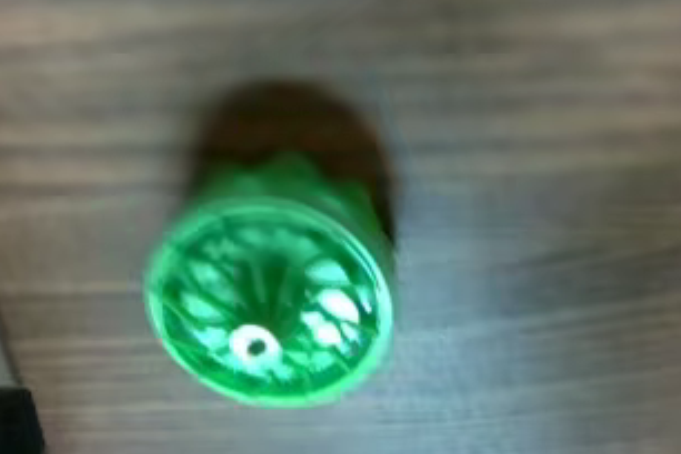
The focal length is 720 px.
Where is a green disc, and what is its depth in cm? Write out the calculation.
Pixel: (270, 283)
Endpoints: (147, 281), (392, 281)
Span in the image = 392 − 147 = 245 px
Actual span ≈ 4.9 cm
Distance from the camera = focal length × actual span / span in the image = 720 × 4.9 / 245 = 14.4 cm
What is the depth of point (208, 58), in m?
0.152
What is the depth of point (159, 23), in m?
0.150
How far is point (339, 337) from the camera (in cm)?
14.7
